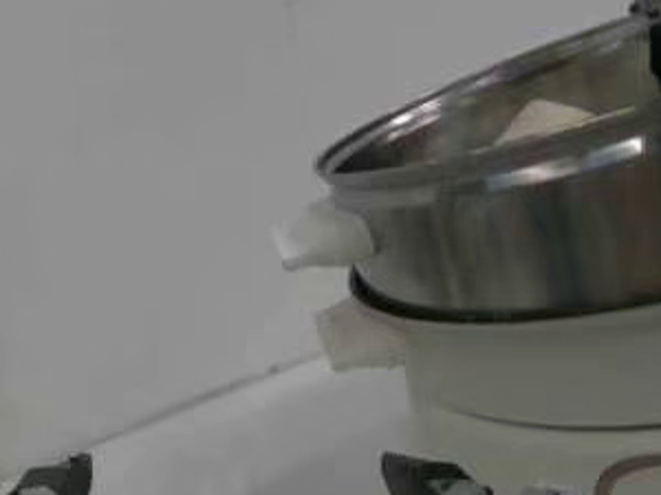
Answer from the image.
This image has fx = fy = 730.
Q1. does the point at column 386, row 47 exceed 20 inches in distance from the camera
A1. Yep.

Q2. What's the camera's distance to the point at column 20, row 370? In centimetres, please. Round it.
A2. 67

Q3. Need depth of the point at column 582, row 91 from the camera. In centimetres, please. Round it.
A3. 51

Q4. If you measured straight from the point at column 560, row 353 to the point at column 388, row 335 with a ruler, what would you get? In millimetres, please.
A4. 89

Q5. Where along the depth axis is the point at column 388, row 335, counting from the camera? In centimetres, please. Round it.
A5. 37

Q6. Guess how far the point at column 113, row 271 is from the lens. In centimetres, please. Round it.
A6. 68

